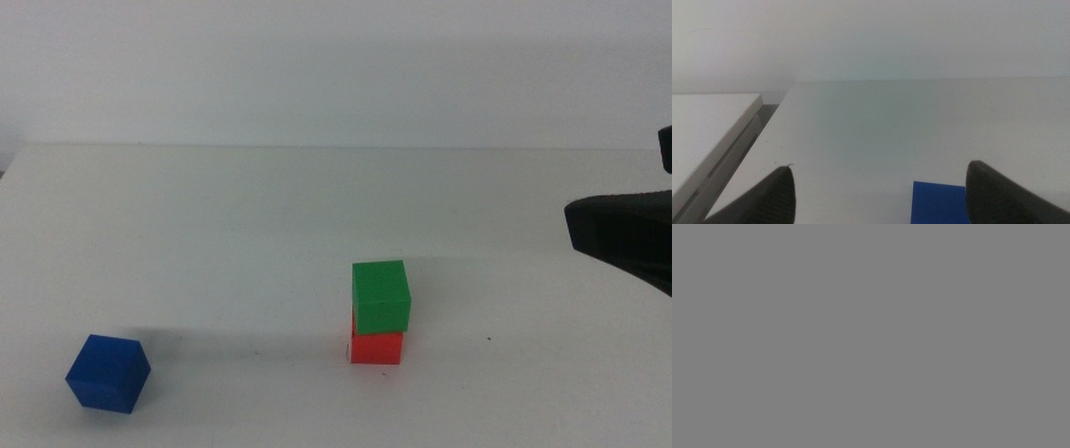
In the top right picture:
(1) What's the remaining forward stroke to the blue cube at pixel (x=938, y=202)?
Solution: 0.117 m
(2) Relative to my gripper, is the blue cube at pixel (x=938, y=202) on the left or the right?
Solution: right
